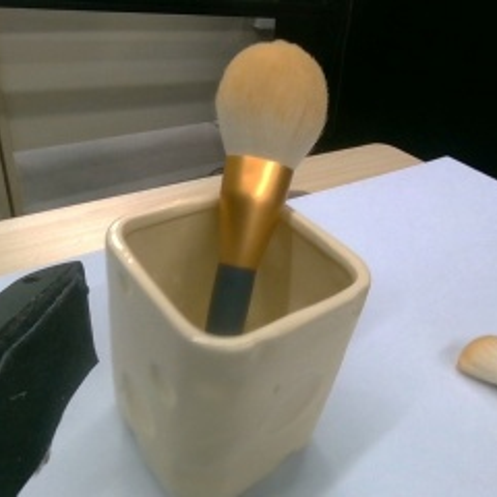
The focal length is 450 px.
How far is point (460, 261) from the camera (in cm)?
39.0
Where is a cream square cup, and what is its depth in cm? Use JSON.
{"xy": [222, 396], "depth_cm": 14.1}
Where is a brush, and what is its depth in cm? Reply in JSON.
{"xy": [272, 98], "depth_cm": 17.4}
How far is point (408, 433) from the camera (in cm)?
24.1
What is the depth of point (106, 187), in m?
1.679
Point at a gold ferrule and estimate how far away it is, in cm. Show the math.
Location: (255, 181)
Endpoints: (239, 266), (260, 161)
Size in the image = √((260 − 239)² + (266 − 161)²) = 107 px
True size ≈ 4.4 cm
Distance = focal length × true size ÷ size in the image = 450 × 4.4 ÷ 107 = 18.5 cm
